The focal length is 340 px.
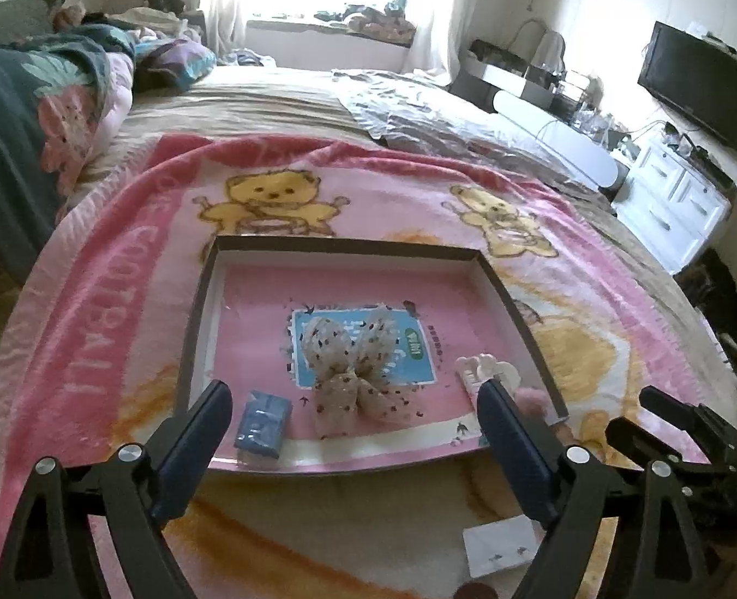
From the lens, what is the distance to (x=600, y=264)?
535 millimetres

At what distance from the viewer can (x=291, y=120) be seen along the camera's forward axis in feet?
2.284

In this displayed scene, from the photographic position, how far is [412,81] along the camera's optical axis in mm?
1427

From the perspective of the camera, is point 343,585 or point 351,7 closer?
point 343,585

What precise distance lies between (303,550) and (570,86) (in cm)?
260.9

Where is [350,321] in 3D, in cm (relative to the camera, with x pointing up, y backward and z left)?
(-2.0, -31.0, 1.7)

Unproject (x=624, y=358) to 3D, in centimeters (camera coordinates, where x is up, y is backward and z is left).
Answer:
(-8.4, -36.9, -36.3)

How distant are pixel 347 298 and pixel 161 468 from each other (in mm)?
274

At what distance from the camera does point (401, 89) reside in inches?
48.09

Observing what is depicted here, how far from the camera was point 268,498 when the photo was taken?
0.191 m

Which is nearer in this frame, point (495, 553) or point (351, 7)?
point (495, 553)

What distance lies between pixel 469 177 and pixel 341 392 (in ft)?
1.818

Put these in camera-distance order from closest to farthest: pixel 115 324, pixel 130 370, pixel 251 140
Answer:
pixel 130 370, pixel 115 324, pixel 251 140

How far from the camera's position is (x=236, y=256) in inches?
12.59

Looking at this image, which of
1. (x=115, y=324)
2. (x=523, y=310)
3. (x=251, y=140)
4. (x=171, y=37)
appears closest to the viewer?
(x=115, y=324)

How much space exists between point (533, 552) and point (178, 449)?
0.255 m

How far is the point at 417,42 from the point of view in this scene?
2.105 meters

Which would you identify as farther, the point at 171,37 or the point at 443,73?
the point at 443,73

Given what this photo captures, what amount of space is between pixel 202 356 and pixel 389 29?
282.7cm

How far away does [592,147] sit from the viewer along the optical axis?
4.497 ft

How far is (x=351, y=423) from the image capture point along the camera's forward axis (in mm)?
220

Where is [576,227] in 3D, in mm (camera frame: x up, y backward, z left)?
(155, -619, -454)

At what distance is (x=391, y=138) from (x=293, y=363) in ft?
1.819
